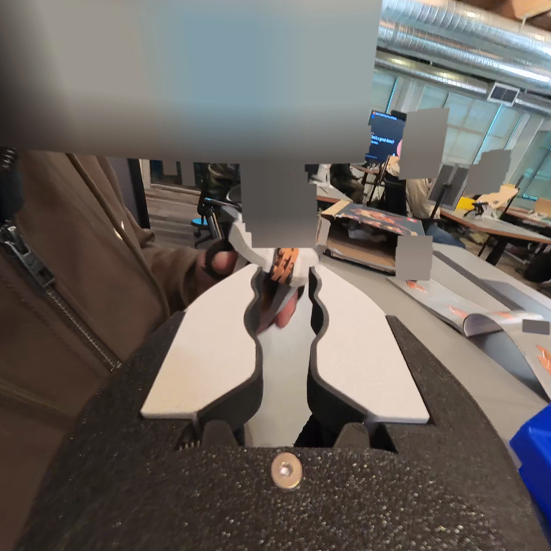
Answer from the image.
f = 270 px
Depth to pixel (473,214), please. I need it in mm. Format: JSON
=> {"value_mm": 2506}
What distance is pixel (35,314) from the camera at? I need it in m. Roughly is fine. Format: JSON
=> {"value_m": 0.14}
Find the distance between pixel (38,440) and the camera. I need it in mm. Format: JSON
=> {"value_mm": 120}
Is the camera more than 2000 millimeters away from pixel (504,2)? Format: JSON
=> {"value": true}
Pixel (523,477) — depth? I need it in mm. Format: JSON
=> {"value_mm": 218}
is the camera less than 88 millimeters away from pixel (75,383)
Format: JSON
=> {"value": false}
